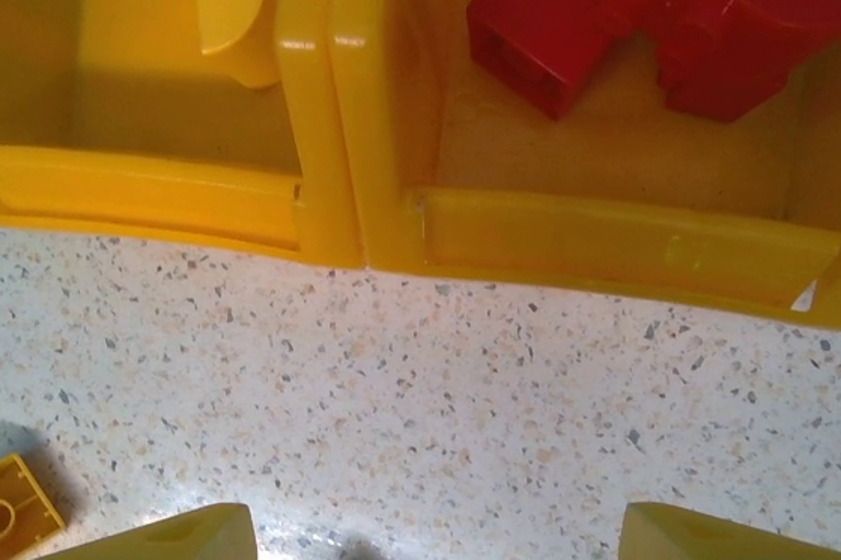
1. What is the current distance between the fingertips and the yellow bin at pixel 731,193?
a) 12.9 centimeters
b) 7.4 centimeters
a) 12.9 centimeters
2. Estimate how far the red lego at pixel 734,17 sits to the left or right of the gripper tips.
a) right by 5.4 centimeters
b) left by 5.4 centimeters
a) right by 5.4 centimeters
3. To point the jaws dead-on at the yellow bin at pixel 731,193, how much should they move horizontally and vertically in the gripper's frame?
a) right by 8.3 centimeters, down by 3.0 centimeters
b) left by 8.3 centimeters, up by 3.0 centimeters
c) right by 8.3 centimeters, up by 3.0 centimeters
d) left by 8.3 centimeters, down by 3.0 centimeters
c) right by 8.3 centimeters, up by 3.0 centimeters
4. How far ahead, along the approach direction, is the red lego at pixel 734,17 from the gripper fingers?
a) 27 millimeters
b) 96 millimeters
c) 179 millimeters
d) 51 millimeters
d) 51 millimeters
